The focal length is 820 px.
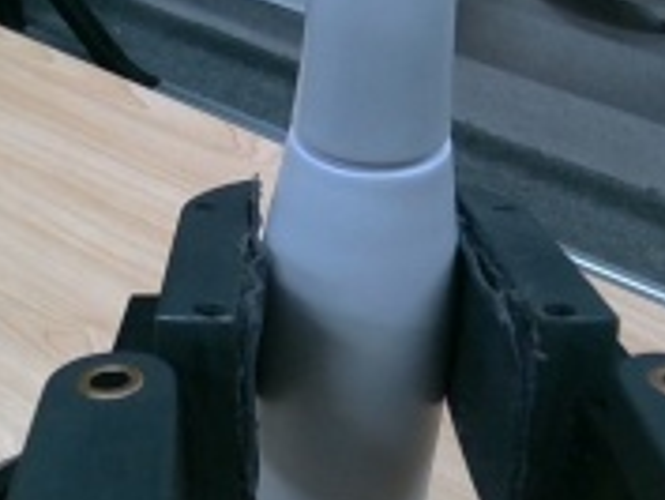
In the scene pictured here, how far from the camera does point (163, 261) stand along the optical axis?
42.8 cm

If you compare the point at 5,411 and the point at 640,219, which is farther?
the point at 640,219

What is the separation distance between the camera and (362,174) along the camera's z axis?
8.2cm

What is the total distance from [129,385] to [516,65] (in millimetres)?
1624

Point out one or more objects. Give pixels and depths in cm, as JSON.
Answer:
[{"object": "white electric toothbrush", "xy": [366, 238], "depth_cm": 8.5}]

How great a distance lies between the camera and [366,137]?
0.081 metres

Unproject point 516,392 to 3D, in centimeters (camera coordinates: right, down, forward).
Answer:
(1.7, 1.3, 7.8)

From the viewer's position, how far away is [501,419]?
0.082 metres

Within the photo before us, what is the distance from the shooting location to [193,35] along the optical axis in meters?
1.609

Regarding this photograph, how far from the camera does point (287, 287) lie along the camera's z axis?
0.293ft

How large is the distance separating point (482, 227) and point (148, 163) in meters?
0.408

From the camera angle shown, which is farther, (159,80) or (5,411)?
(159,80)

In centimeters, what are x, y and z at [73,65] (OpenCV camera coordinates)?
(-17.6, -12.5, 53.6)

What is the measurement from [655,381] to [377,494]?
42mm

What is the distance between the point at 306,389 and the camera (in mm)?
94

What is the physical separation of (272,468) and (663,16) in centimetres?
189.2

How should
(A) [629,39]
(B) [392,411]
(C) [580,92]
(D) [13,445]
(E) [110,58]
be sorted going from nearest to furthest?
(B) [392,411] → (D) [13,445] → (E) [110,58] → (C) [580,92] → (A) [629,39]

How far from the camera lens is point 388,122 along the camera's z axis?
8.1cm
